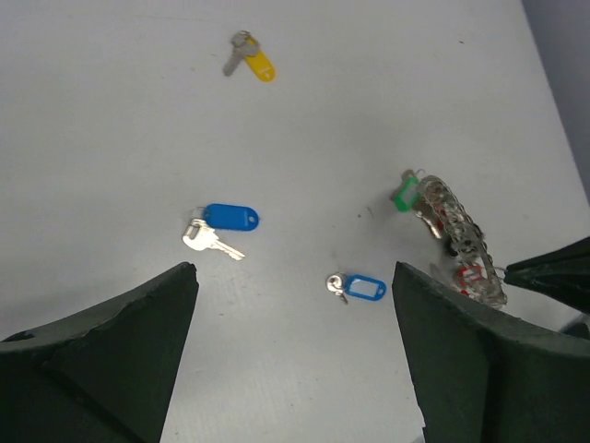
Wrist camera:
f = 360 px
To drag a selection box from the center of the blue key @ 361,286 to the center of the blue-tagged key @ 230,217 in top-origin pixel coordinates, would the y displacement be positive or negative?
Answer:
negative
When a scanner sweeps this picture from top to bottom, does it reach the blue-tagged key @ 230,217 later than the blue key @ 361,286?
Answer:
no
If the arm adds an item to the left end of the row formed by the blue key @ 361,286 and the blue-tagged key @ 230,217, which one does it go next to, the blue key @ 361,286 or the blue-tagged key @ 230,217?
Answer:
the blue-tagged key
After rotating the frame by 180°, which direction from the blue-tagged key @ 230,217, right or left, would you look to find the blue key @ 361,286?
Answer:
left
